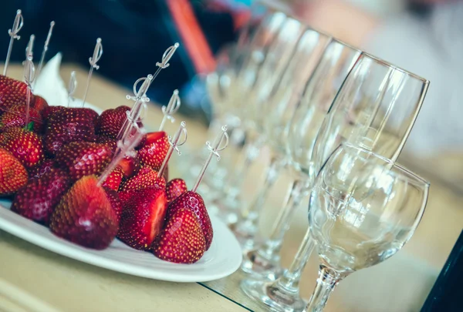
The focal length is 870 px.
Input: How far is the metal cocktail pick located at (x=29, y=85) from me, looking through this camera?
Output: Roughly 57.8 centimetres.
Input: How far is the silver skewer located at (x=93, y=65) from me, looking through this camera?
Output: Roughly 62.3 centimetres.
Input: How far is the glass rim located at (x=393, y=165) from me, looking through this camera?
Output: Roughly 57.1 centimetres.
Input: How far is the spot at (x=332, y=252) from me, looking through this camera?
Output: Roughly 57.0 centimetres.
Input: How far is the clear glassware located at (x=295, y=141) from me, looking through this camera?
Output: Roughly 73.9 centimetres.
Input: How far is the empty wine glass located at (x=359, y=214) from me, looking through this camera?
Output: Roughly 55.4 centimetres.
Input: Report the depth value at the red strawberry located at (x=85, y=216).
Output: It's about 52.7 centimetres away.
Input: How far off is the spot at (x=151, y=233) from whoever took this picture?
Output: It's about 56.9 centimetres away.
